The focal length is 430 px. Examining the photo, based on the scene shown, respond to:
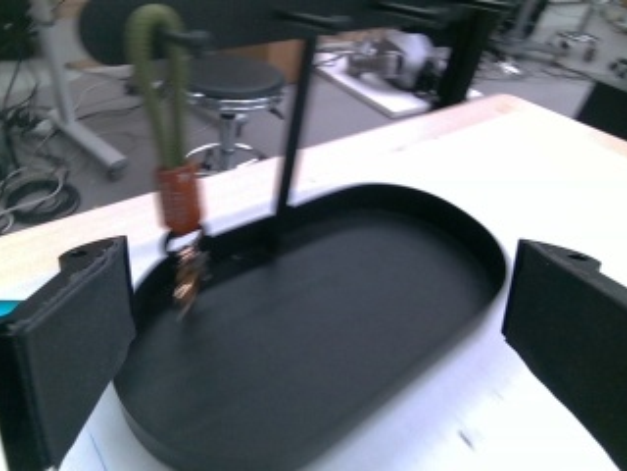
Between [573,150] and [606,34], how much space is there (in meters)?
4.46

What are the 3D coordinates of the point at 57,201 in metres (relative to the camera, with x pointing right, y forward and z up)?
(-0.877, 1.382, 0.118)

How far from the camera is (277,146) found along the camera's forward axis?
1818 mm

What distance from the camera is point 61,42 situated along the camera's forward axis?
4.628 ft

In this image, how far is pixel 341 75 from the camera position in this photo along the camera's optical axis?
2.54 m

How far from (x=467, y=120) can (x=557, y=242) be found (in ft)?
0.99

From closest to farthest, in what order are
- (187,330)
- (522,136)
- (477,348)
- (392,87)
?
(187,330)
(477,348)
(522,136)
(392,87)

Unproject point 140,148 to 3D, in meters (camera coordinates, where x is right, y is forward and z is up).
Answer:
(-0.730, 1.728, 0.367)

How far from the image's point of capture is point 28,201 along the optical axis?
1357mm

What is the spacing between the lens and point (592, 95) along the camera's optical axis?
80.84 inches

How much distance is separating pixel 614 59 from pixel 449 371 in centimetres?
454.7

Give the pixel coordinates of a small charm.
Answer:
(177,197)

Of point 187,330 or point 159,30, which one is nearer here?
point 159,30

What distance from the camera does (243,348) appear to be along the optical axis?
266 millimetres

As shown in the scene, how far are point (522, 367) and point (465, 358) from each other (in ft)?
0.12

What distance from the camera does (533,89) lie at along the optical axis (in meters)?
3.03

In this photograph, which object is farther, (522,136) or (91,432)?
(522,136)

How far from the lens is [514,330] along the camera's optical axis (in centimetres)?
9.8
